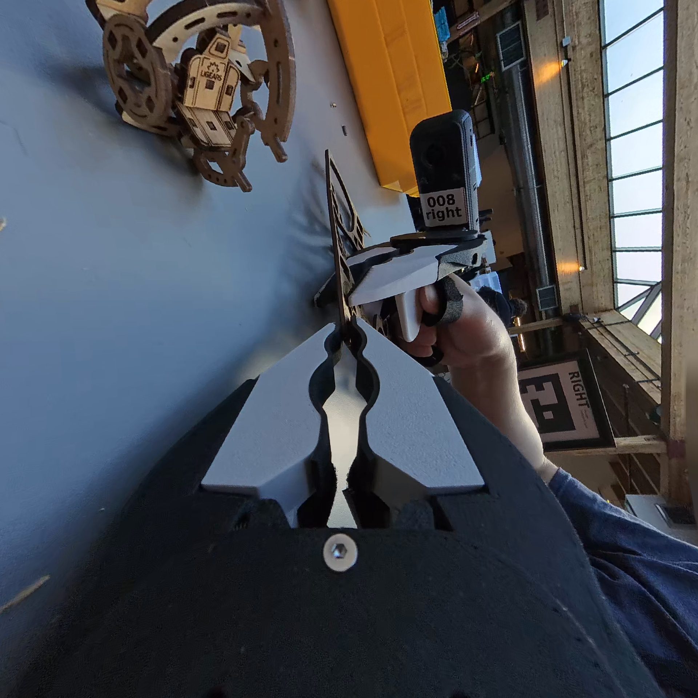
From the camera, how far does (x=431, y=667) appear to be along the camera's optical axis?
0.128 feet

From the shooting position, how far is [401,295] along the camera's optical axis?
179mm

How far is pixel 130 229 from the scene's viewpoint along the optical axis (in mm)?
87

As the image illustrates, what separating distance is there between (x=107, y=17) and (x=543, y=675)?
0.521 ft

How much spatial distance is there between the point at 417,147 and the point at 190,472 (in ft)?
0.859

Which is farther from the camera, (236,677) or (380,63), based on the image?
(380,63)

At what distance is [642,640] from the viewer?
216 mm

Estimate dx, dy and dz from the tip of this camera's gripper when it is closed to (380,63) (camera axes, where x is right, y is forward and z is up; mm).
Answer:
(37, 183, 313)

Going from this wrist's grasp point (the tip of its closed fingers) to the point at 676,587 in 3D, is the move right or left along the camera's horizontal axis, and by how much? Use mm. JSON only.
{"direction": "right", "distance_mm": 279}

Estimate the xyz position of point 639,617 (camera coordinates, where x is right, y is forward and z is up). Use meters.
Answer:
(0.227, 0.229, -0.210)

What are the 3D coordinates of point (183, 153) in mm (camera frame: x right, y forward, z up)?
(-62, 111, 74)

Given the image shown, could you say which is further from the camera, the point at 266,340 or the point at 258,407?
the point at 266,340

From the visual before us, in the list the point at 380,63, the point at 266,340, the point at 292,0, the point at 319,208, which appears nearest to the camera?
the point at 266,340

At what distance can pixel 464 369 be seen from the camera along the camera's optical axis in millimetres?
286

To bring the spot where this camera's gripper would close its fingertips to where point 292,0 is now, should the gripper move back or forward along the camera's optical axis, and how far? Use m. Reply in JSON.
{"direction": "forward", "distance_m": 0.088}

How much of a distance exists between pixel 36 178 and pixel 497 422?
358mm

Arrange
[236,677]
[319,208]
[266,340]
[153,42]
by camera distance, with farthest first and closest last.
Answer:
[319,208] → [266,340] → [153,42] → [236,677]

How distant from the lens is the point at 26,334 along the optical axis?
2.49 inches

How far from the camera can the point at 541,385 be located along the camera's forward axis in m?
0.754

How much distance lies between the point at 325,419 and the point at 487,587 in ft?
0.159

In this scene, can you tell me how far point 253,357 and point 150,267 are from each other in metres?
0.048

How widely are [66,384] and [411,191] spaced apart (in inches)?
16.58

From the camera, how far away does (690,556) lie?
0.286 meters

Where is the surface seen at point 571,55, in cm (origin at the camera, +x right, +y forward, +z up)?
(378.7, 498.9, 500.7)

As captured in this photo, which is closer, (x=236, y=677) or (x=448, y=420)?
(x=236, y=677)

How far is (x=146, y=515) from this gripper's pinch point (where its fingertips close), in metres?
0.112

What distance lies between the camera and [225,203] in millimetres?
125
